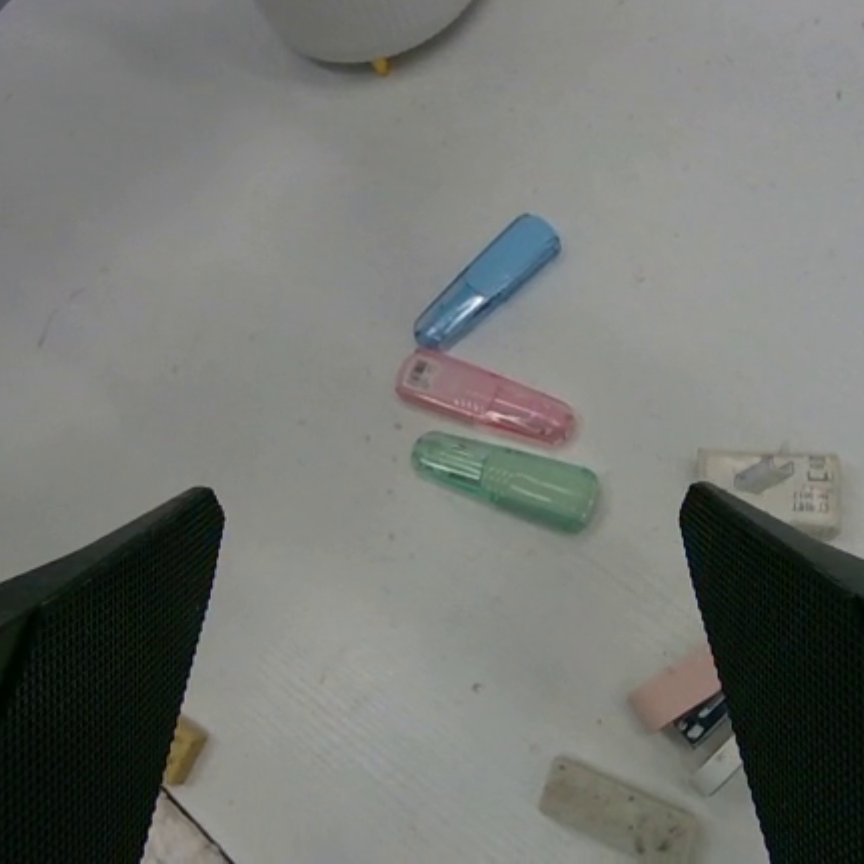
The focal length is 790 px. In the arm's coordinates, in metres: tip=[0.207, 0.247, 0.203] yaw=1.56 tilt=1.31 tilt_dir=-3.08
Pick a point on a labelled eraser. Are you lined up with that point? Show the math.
Labelled eraser: at (688, 682)
Spot straight below the gripper: (583, 628)
Gap right in the picture: about 0.039 m
Gap up in the picture: about -0.023 m
Picture right, in the arm's axes = (cos(yaw), sin(yaw)) = (cos(1.56), sin(1.56)) = (0.011, 1.000)
Picture up, in the arm's axes = (-sin(yaw), cos(yaw)) = (-1.000, 0.011)
Move = gap right * picture right + gap up * picture up = 0.039 * (0.011, 1.000) + (-0.023) * (-1.000, 0.011) = (0.023, 0.039) m
Goal = tip + move = (0.207, 0.247) + (0.023, 0.039) = (0.230, 0.286) m
Distance to move = sqrt(0.023^2 + 0.039^2) = 0.045 m
Lined up (within 0.02 m)? 0.045 >= 0.02, so no
